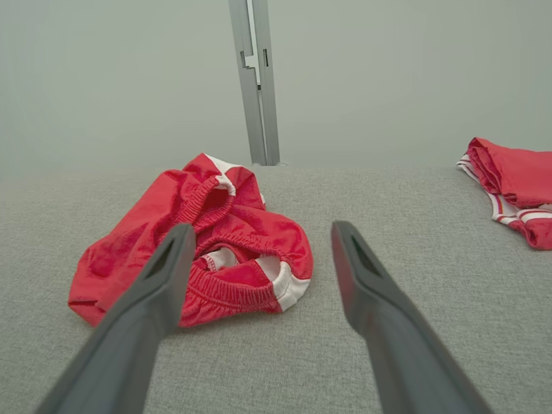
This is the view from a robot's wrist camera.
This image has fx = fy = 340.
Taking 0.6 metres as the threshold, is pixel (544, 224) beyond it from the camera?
Nope

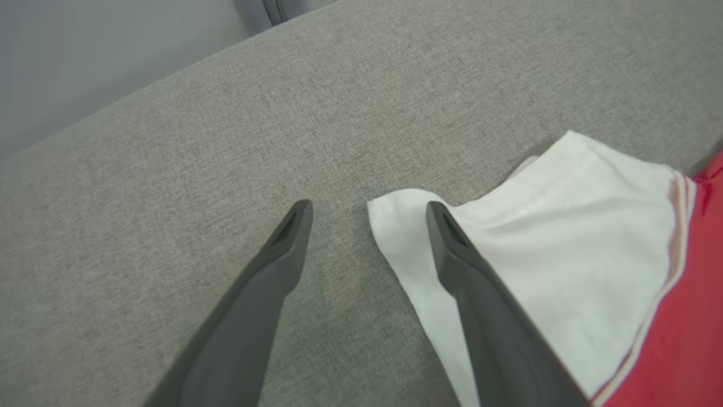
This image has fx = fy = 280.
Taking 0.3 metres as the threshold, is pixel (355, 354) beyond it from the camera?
Nope

